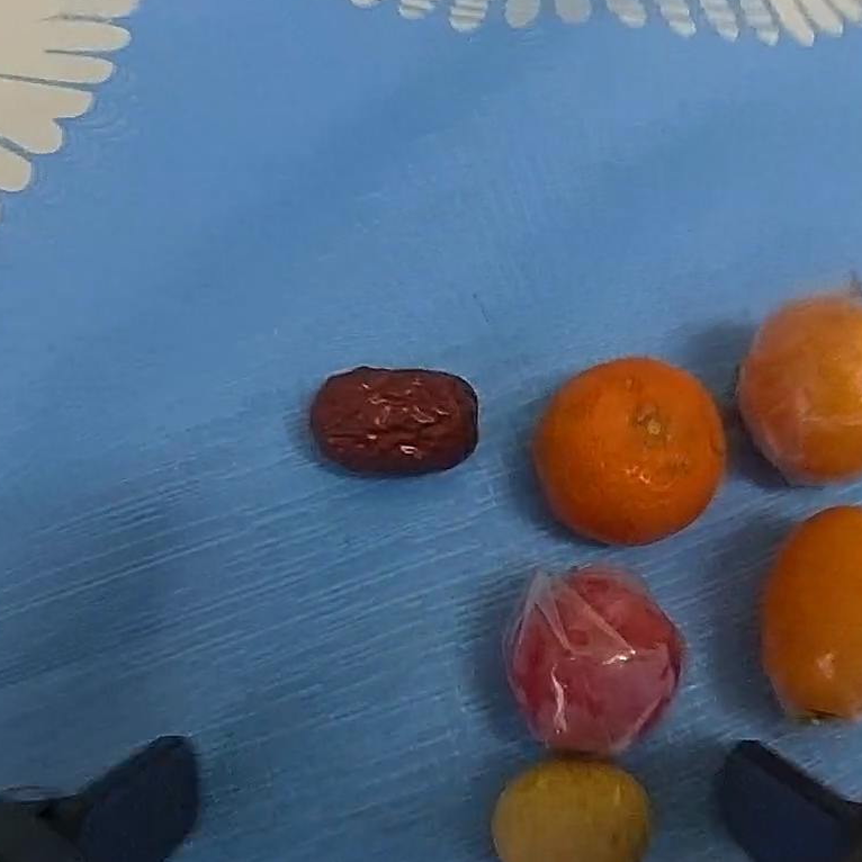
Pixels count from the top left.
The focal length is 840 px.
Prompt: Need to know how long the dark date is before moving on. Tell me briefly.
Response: Best guess, 3.4 centimeters.

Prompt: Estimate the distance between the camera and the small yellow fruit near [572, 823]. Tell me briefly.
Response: Depth: 13.7 centimeters.

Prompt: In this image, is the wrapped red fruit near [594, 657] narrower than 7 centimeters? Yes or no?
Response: Yes

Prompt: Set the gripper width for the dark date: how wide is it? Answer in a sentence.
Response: I'd estimate 2.1 centimeters.

